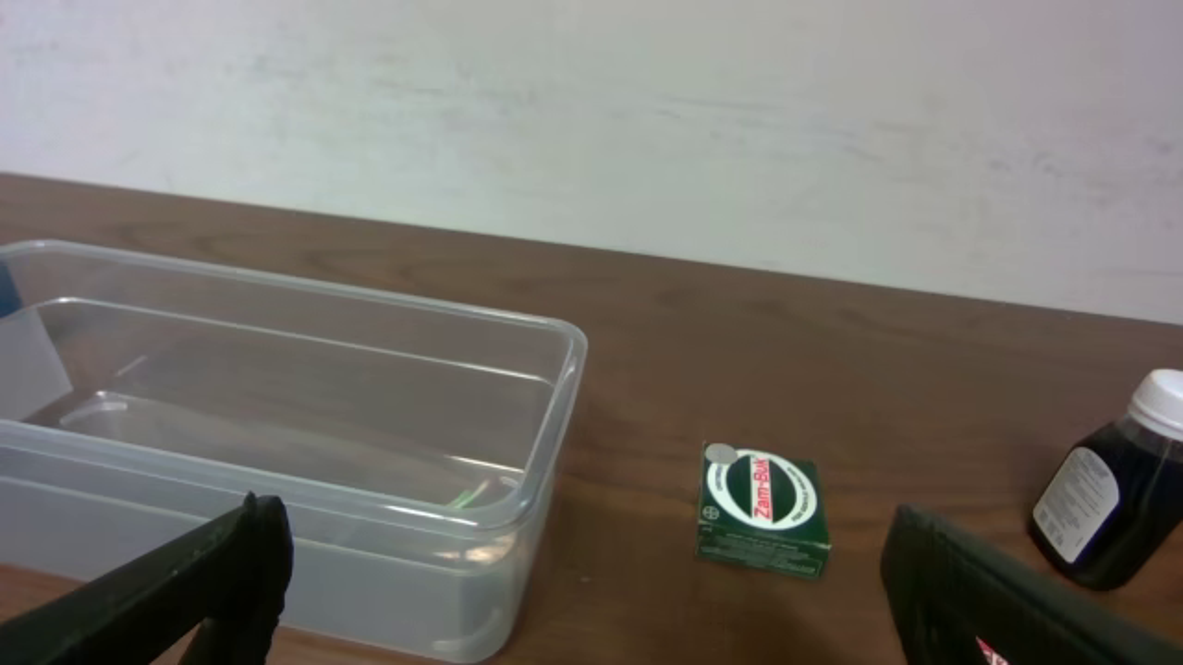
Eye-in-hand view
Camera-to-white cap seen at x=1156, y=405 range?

26.7cm

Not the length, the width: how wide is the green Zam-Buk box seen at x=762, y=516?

6.1cm

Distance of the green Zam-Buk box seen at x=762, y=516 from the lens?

29.2cm

